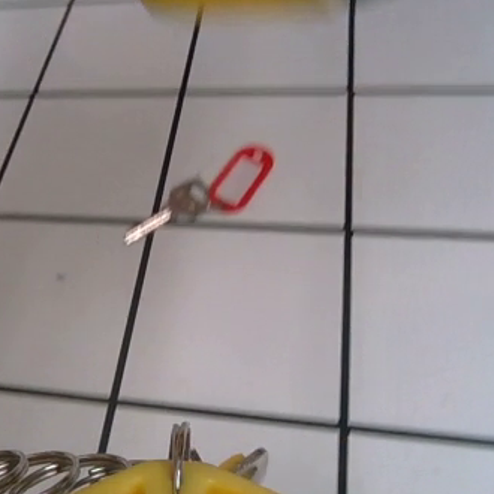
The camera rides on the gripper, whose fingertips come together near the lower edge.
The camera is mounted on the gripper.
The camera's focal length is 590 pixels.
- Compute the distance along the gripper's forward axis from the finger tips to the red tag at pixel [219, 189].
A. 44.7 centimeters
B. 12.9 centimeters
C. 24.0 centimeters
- C.
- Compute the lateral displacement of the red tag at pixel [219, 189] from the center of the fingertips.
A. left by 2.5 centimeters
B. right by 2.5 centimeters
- B.
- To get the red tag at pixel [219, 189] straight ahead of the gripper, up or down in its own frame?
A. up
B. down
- B.
